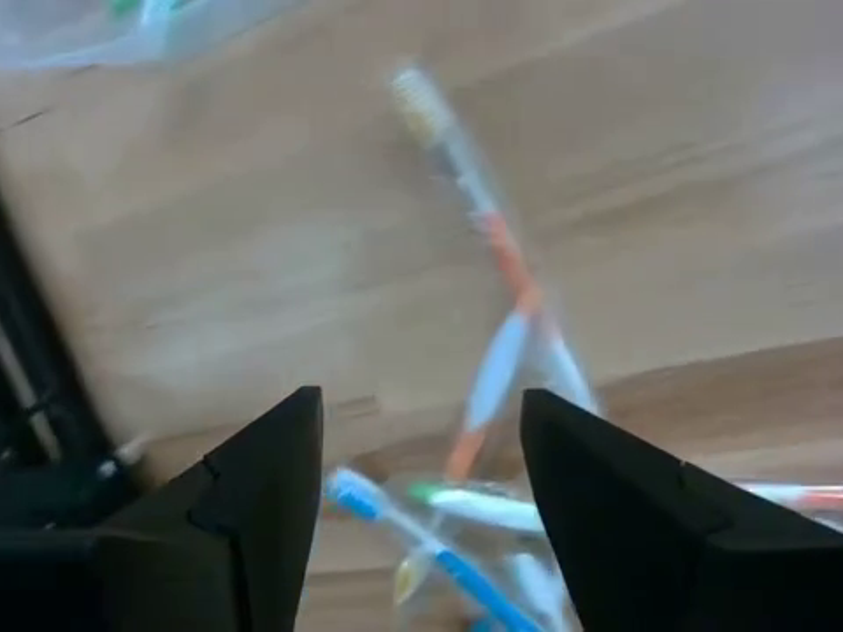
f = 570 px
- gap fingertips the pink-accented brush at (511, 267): 15 cm
